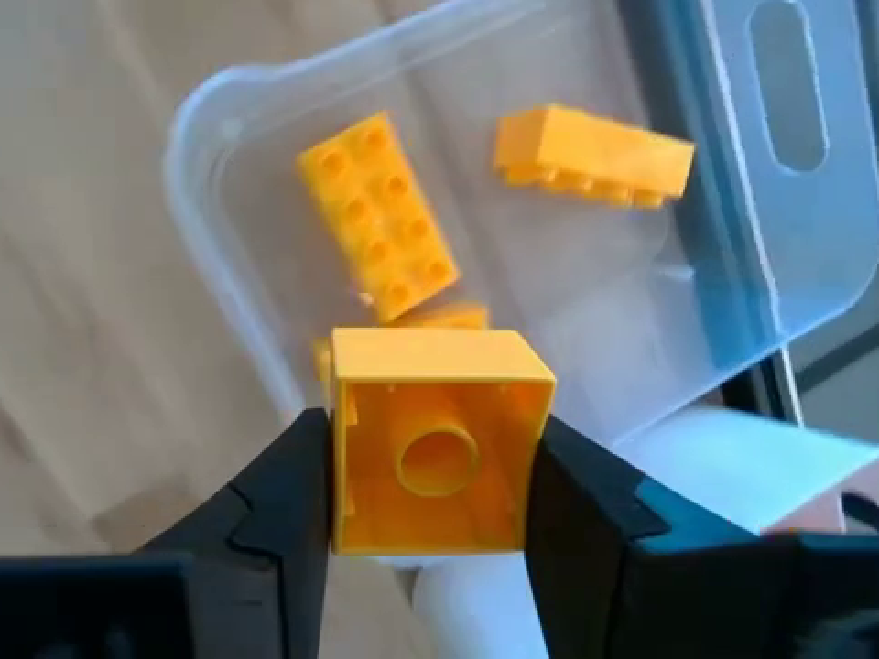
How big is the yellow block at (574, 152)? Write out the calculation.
Actual span: about 7.0 cm
Edge pixels: (498, 137), (687, 174)
Span in the image = sqrt((687 - 498)^2 + (174 - 137)^2) = 193 px
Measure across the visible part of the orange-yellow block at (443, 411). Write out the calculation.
Actual span: about 3.6 cm
Edge pixels: (443, 328), (443, 553)
Span in the image = 553 - 328 = 225 px
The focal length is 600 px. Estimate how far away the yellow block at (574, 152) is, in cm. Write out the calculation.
Depth = focal length * actual span / span in the image = 600 * 7.0 / 193 = 21.8 cm
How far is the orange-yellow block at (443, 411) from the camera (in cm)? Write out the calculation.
Depth = focal length * actual span / span in the image = 600 * 3.6 / 225 = 9.6 cm
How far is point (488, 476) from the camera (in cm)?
9.5
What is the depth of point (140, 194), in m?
0.204
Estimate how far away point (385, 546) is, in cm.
9.3
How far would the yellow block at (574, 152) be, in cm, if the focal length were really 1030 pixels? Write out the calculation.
Depth = focal length * actual span / span in the image = 1030 * 7.0 / 193 = 37.4 cm
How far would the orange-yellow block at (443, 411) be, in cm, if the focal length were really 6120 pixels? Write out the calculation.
Depth = focal length * actual span / span in the image = 6120 * 3.6 / 225 = 97.9 cm
